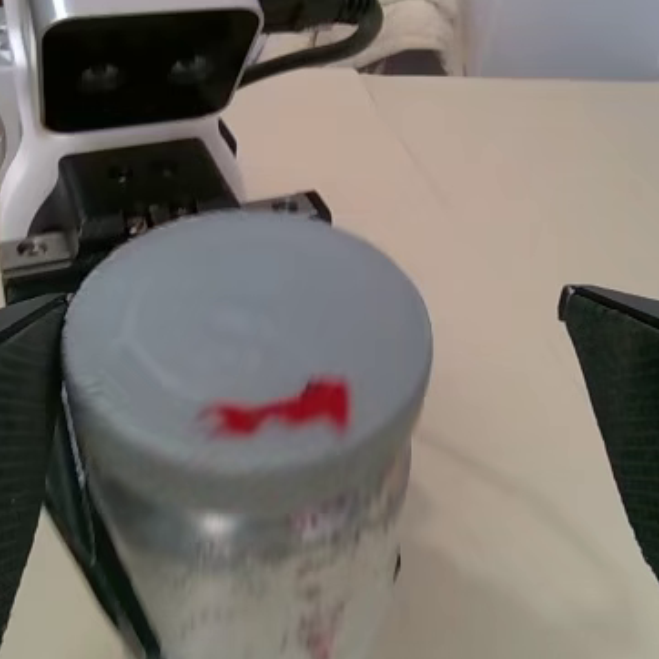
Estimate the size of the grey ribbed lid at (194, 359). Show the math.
Actual size ≈ 4.6 cm
Edges: (62, 353), (427, 371)
Size in the image = √((427 − 62)² + (371 − 353)²) = 365 px
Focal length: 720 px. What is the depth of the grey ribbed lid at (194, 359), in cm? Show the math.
Distance from the camera = focal length × actual size ÷ size in the image = 720 × 4.6 ÷ 365 = 9.1 cm
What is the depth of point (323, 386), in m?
0.09
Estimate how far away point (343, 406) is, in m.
0.09
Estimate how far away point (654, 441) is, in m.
0.08
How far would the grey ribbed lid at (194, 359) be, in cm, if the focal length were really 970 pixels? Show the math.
Distance from the camera = focal length × actual size ÷ size in the image = 970 × 4.6 ÷ 365 = 12.2 cm
